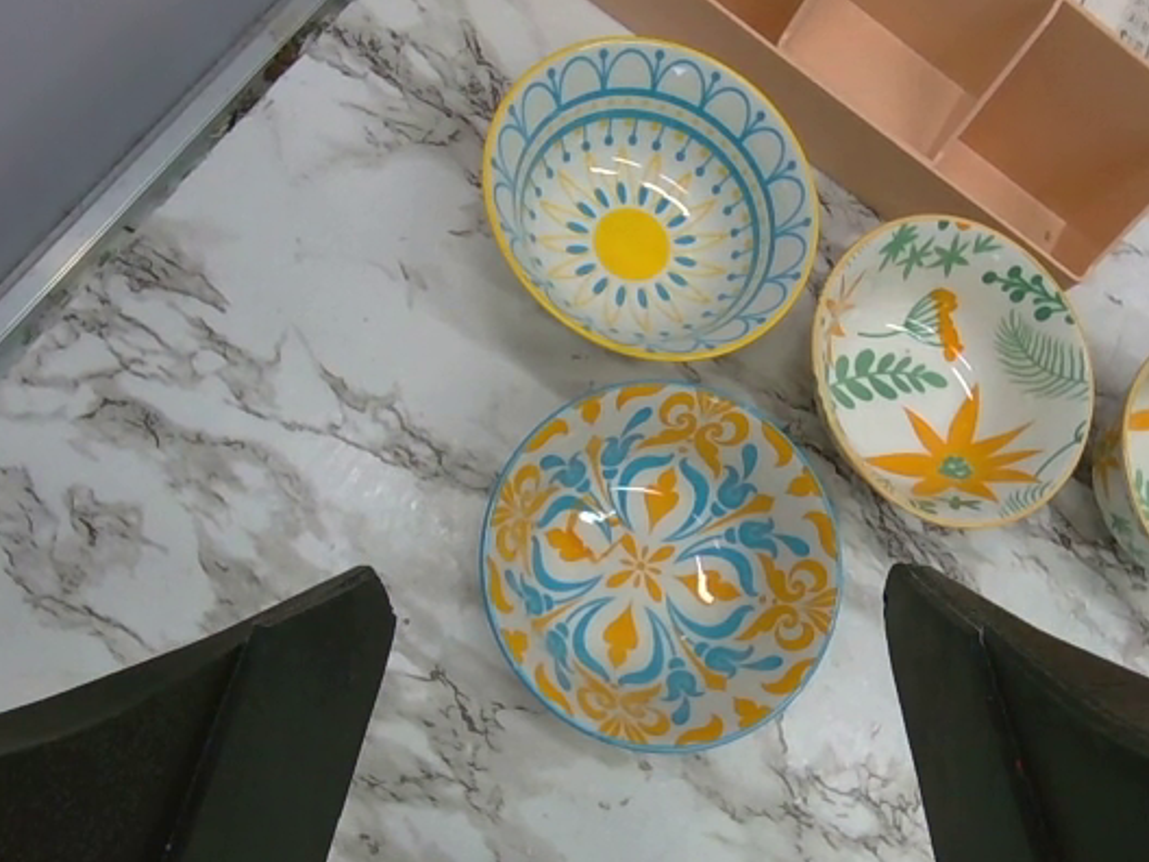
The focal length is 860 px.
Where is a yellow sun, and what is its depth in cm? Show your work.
Location: (632, 244)
Edges: (595, 243), (669, 243)
Size in the image = 669 - 595 = 74 px
True size: about 3.0 cm
Distance from the camera = focal length * true size / size in the image = 860 * 3.0 / 74 = 34.9 cm
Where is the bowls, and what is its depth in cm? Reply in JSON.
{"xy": [958, 379], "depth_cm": 37.2}
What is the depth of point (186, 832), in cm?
8.8
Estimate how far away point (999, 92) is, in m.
0.37
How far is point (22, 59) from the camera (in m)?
0.27
